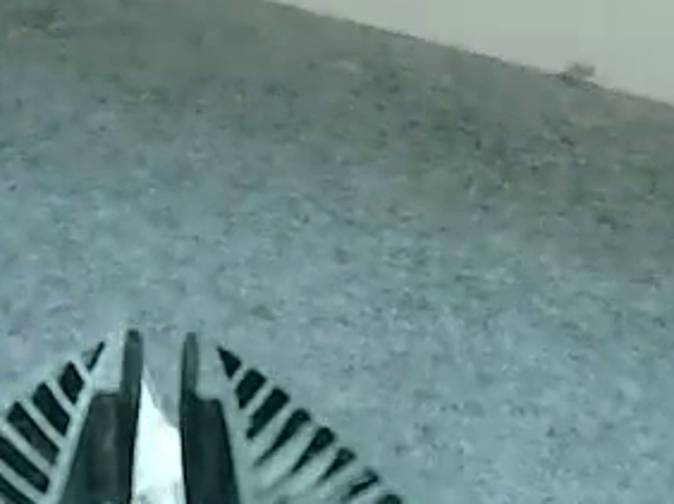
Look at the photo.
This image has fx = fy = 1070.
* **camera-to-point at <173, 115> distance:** 41 cm
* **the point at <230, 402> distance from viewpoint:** 11 cm
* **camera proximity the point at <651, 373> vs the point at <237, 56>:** the point at <651, 373>
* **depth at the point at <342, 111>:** 43 cm
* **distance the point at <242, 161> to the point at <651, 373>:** 16 cm
